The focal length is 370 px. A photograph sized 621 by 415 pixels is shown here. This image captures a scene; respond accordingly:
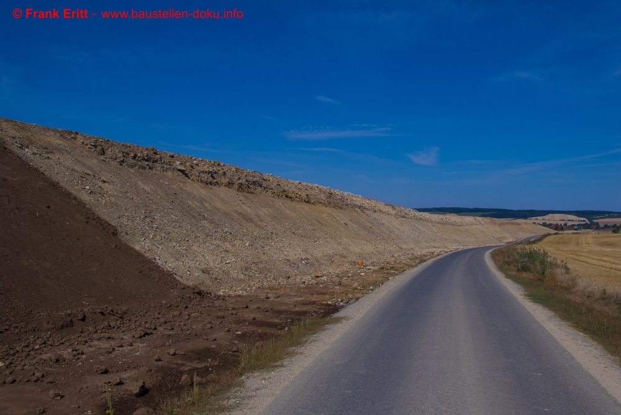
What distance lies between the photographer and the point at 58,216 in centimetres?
1194

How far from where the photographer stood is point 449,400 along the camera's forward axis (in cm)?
488

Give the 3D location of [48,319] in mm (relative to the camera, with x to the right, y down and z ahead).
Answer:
(-5438, 2317, 7621)

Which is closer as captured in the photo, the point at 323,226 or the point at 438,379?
the point at 438,379

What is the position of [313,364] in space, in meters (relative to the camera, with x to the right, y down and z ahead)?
(0.05, 2.71, 6.38)

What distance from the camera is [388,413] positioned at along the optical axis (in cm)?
454

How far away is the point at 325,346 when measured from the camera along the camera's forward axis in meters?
7.38

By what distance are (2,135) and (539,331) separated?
21.2 metres

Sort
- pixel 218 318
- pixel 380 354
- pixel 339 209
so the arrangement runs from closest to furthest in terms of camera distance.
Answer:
pixel 380 354 < pixel 218 318 < pixel 339 209

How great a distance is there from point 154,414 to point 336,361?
3.01 meters

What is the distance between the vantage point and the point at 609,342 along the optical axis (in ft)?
24.4

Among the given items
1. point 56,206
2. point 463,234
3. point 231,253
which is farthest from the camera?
point 463,234

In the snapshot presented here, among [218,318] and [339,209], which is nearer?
[218,318]

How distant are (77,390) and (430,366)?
5470mm

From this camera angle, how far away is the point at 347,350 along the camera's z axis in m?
7.08

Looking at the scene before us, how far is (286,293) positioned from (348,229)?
887 inches

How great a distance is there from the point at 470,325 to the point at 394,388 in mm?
4638

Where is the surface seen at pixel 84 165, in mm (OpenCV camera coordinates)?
(-10994, -2051, 17859)

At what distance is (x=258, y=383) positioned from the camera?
5.61 metres

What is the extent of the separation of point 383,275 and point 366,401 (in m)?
16.4

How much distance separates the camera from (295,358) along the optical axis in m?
6.75

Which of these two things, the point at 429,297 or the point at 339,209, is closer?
the point at 429,297

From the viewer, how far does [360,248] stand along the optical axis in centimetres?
3269
